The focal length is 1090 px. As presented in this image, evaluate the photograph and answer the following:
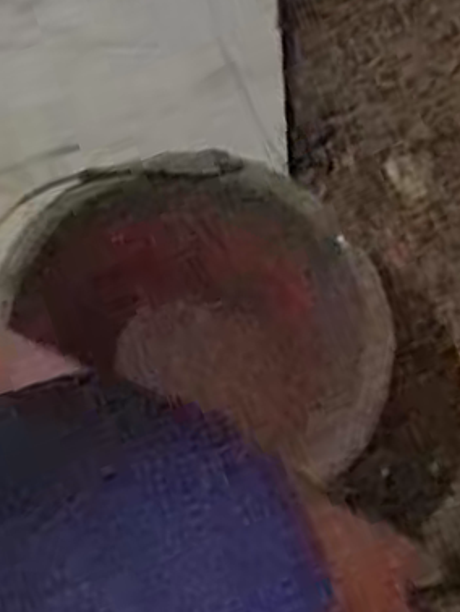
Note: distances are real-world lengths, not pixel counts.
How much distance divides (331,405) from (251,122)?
0.359 metres

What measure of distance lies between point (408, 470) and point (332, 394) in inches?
8.52

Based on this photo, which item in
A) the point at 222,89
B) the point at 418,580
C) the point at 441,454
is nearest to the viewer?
the point at 418,580

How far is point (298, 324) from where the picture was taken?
0.717 m

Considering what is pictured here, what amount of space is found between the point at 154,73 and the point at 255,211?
0.293 meters

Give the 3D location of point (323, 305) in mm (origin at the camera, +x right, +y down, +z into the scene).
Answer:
(60, -1, 715)

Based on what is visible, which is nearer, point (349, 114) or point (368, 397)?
point (368, 397)

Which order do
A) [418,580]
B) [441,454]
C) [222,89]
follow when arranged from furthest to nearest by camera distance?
[222,89] → [441,454] → [418,580]

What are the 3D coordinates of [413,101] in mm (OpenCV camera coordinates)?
(164, -183, 967)

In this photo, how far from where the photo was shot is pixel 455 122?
3.176ft

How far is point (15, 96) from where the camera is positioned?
913 mm

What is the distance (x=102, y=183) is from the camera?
72.0 centimetres

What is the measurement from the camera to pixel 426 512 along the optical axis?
872mm

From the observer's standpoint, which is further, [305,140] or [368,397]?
[305,140]

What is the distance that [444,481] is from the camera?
0.871m

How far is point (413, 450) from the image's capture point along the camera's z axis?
2.864ft

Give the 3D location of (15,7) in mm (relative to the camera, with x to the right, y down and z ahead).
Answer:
(-190, -264, 933)

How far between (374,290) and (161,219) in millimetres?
148

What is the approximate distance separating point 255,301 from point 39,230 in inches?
5.98

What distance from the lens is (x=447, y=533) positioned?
2.854 feet

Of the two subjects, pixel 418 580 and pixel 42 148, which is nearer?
pixel 418 580

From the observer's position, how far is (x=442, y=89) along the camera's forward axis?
0.976 m

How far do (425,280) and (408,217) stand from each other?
0.192ft
